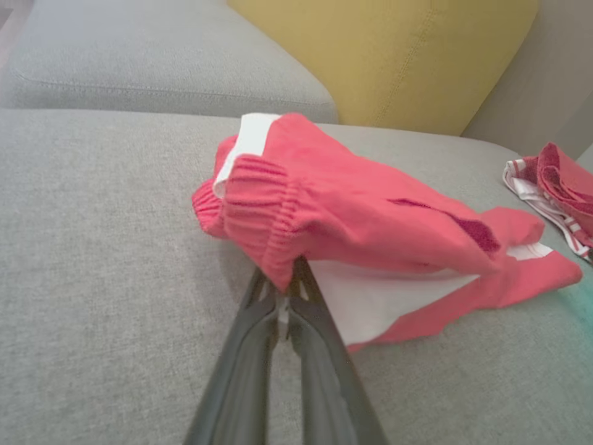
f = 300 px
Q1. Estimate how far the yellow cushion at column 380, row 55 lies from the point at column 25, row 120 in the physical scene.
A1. 0.560 meters.

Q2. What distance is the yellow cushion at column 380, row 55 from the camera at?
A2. 0.578 meters.

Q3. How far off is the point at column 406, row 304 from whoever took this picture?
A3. 0.125 meters.

